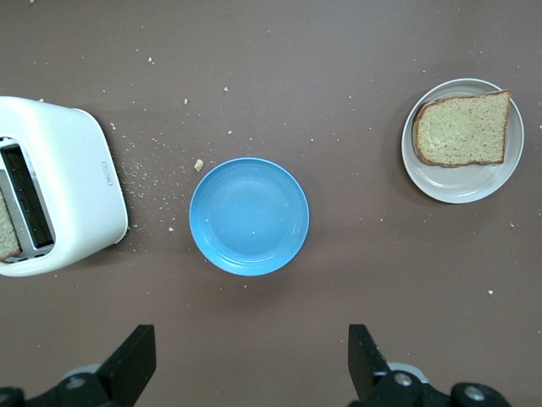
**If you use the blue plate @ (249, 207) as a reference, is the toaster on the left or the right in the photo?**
left

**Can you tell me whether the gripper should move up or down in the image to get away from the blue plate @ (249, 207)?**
down

